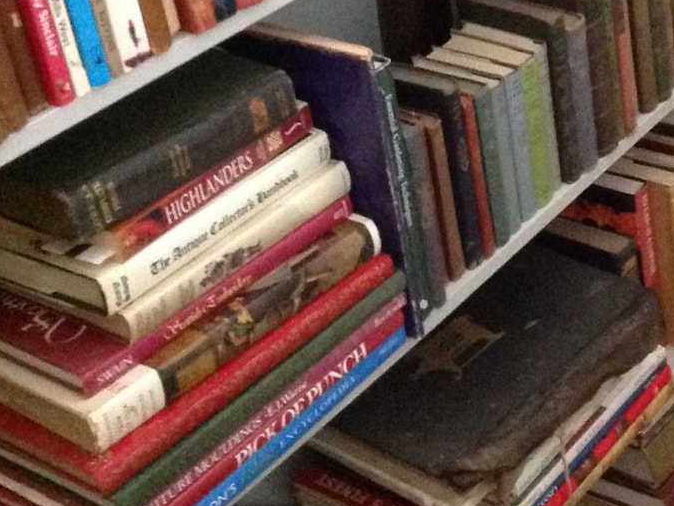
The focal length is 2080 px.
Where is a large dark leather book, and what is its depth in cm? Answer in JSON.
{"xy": [508, 368], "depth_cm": 180.1}
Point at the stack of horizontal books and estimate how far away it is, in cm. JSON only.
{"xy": [493, 421], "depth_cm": 175.3}
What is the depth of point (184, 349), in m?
1.475
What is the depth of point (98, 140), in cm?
146.9
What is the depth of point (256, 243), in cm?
152.2
